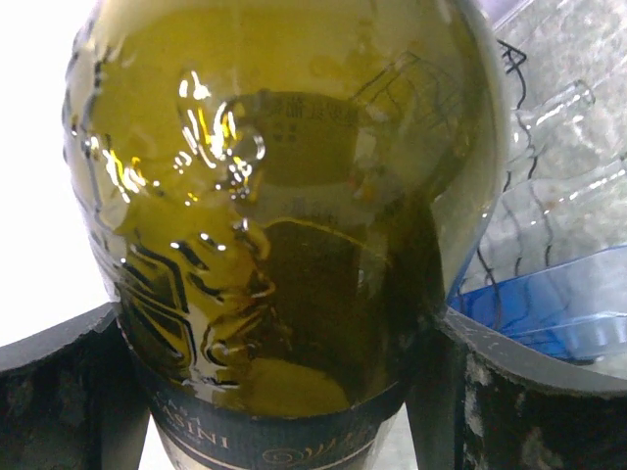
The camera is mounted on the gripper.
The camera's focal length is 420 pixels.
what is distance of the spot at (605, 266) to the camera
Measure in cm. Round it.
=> 32 cm.
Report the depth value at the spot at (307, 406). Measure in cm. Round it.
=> 9 cm.
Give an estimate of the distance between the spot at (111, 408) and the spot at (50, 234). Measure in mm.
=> 519 mm.
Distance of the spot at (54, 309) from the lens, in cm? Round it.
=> 51 cm.
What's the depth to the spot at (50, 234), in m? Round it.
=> 0.53 m.
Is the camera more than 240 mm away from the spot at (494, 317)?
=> Yes.
